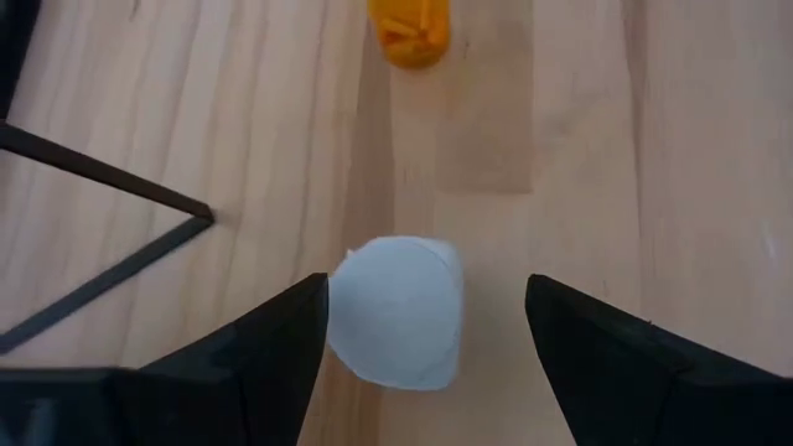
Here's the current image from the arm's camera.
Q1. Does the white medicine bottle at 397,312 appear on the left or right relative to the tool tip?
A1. Left

